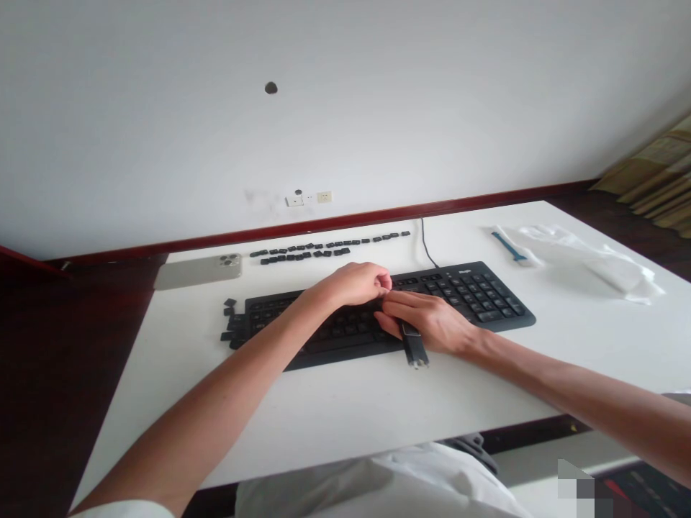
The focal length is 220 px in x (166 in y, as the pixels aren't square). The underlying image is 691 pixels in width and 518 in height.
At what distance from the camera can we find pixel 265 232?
1.368m

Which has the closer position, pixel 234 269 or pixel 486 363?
pixel 486 363

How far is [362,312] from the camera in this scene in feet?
1.128

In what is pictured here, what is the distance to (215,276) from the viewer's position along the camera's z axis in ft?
1.365

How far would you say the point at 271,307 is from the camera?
360 millimetres

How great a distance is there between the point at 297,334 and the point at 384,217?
135.2cm

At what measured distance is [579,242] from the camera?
0.464 m

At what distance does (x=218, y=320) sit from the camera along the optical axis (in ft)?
1.132

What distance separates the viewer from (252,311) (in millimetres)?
350

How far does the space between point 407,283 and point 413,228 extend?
0.194 metres

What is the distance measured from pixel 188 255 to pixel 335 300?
1.265ft

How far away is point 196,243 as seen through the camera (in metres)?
1.337

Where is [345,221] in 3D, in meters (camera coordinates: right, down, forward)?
(-0.002, -0.320, 1.434)

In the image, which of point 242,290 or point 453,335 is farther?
point 242,290

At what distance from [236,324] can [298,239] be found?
0.245 metres

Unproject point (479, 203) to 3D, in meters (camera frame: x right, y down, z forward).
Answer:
(0.927, -0.513, 1.632)

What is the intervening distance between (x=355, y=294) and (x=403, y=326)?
0.080 metres

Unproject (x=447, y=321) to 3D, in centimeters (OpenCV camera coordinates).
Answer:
(12.2, 10.0, 28.2)

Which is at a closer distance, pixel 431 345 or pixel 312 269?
pixel 431 345

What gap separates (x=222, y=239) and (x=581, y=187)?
2554 millimetres

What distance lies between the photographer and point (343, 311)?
0.345m
